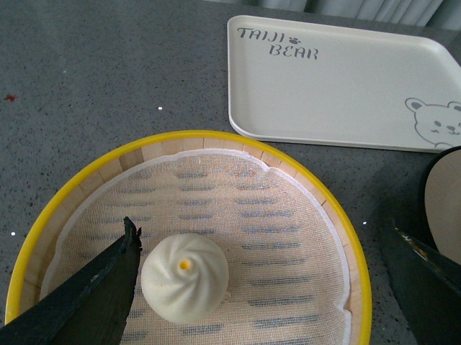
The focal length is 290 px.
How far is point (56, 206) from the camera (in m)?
0.187
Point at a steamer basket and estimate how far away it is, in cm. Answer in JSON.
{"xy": [216, 139], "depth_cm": 24.3}
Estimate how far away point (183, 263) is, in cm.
17.7
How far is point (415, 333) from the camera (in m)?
0.083
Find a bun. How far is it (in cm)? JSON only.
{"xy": [184, 277], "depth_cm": 17.3}
